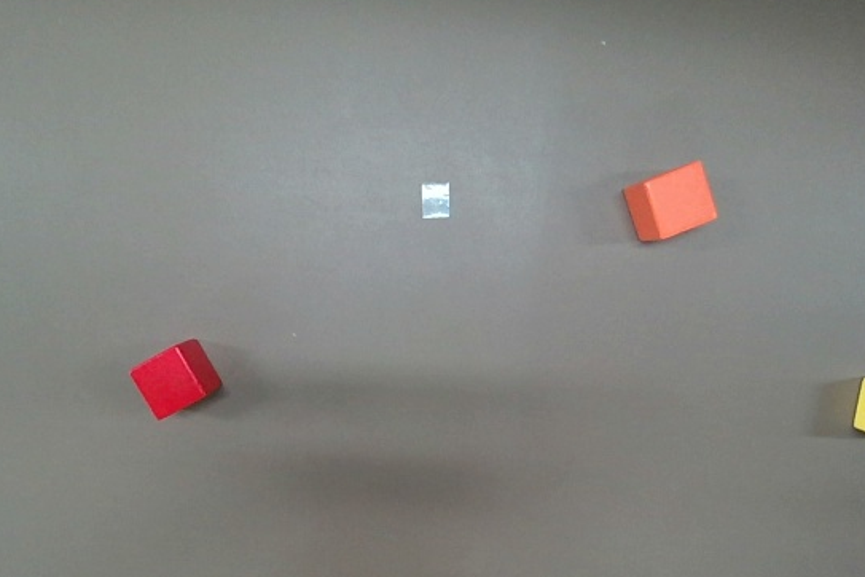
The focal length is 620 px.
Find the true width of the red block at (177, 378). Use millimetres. Looks like 63 mm.
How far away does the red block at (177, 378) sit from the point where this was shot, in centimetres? It's about 50.9 cm away.
